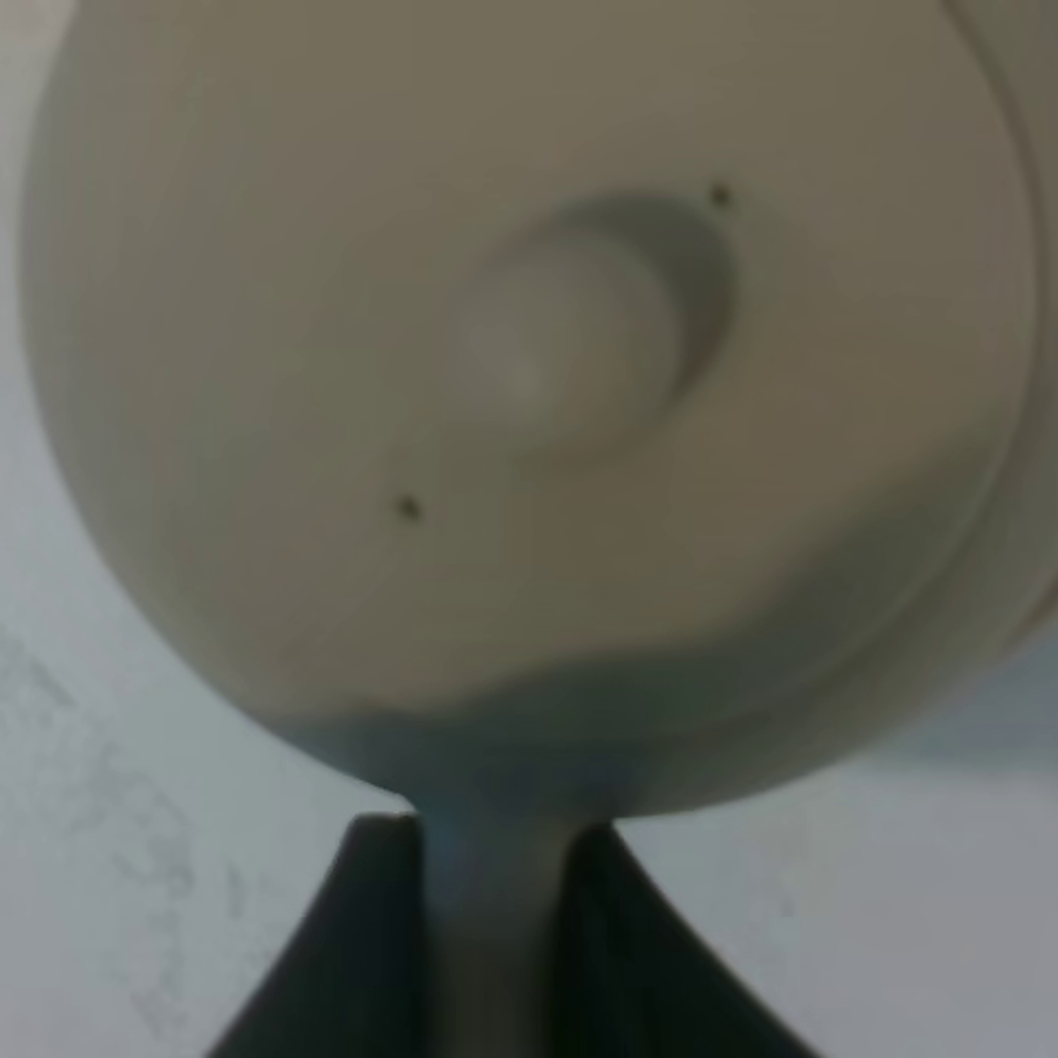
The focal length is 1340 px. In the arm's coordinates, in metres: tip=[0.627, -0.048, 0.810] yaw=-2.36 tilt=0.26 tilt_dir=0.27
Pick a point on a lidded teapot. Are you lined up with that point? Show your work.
Lidded teapot: pixel (545, 397)
Spot straight below the gripper: (517, 666)
Error right in the image ≈ 0.008 m
Error up in the image ≈ 0.044 m
Image right, in the arm's axes = (cos(yaw), sin(yaw)) = (cos(-2.36), sin(-2.36)) = (-0.710, -0.704)
Image up, in the arm's axes = (-sin(yaw), cos(yaw)) = (0.704, -0.710)
Move = error right × image right + error up × image up = 0.008 × (-0.710, -0.704) + 0.044 × (0.704, -0.710) = (0.025, -0.037) m
Target = tip + move = (0.627, -0.048) + (0.025, -0.037) = (0.652, -0.085) m
Distance to move = √(0.025² + (-0.037)²) = 0.045 m
Lined up (within 0.02 m)? 0.045 ≥ 0.02, so no
